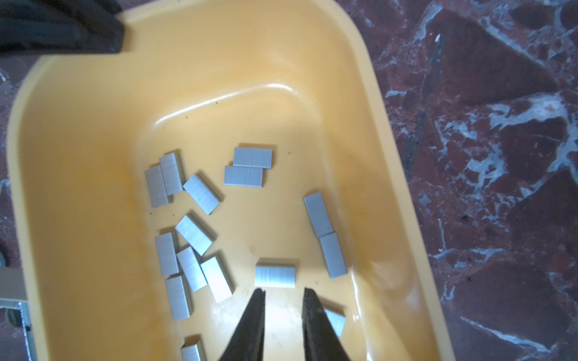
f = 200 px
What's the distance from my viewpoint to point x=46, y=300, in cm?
9.1
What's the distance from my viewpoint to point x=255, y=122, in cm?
14.9
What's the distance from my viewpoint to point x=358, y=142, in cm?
10.2
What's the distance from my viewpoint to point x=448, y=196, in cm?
14.3
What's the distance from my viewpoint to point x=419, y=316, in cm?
8.4
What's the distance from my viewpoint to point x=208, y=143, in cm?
15.0
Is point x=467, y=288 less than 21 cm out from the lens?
Yes
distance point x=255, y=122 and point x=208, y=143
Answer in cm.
3.8
